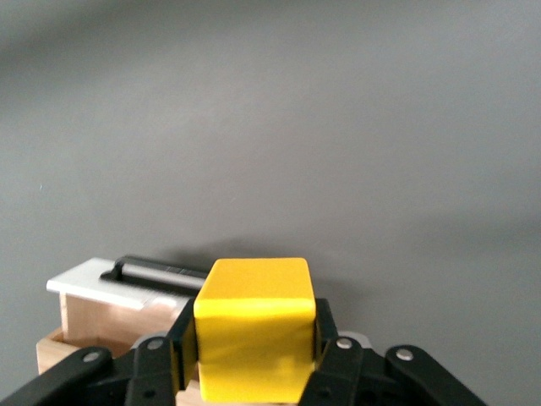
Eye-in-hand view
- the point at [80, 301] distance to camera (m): 0.425
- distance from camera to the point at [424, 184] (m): 0.456
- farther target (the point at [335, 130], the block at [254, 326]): point at [335, 130]
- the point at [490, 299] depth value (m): 0.474
